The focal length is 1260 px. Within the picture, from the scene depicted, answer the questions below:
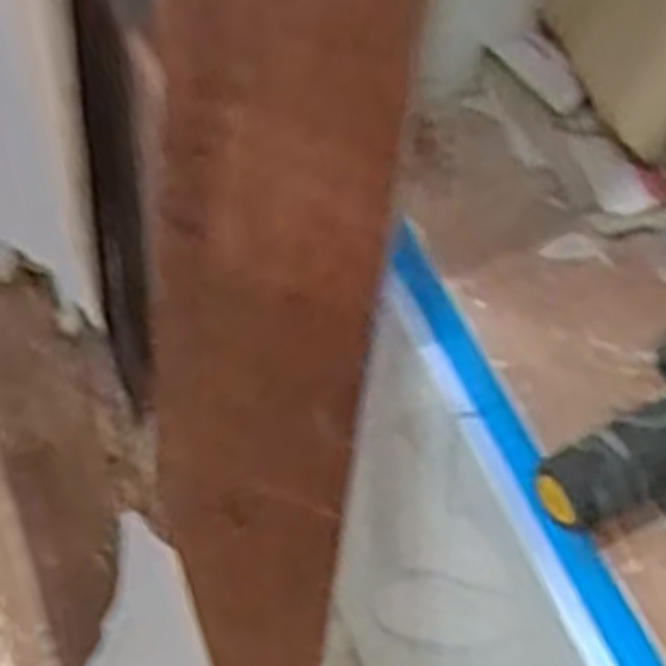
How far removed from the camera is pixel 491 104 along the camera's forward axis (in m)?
1.05

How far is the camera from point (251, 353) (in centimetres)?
99.8

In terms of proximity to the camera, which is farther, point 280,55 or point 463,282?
point 463,282

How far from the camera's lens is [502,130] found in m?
1.04

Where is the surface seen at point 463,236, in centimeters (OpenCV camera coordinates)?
(10.2, -7.5, 98.3)

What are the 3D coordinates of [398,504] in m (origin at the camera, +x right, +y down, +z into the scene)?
(0.080, 0.207, 1.520)

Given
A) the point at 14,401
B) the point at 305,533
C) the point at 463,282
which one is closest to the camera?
the point at 14,401

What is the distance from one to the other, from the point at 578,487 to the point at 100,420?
18.99 inches

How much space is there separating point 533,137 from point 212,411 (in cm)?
34.6

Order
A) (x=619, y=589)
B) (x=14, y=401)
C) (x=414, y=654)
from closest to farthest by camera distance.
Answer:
(x=14, y=401)
(x=619, y=589)
(x=414, y=654)

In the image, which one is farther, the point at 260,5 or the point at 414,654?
the point at 414,654

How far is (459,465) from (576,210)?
22.23 inches

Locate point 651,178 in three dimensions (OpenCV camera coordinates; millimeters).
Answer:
(251, -122, 975)

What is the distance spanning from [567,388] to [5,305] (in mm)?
631

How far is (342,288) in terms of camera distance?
926 millimetres

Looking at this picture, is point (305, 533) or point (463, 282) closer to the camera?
point (463, 282)

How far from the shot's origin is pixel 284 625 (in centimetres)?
112.0

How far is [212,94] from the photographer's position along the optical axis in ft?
2.87

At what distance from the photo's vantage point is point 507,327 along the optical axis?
0.91m

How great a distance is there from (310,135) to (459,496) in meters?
0.75

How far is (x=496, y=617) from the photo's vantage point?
155.6 cm

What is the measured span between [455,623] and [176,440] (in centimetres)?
62.7

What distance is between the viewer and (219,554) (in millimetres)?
1103
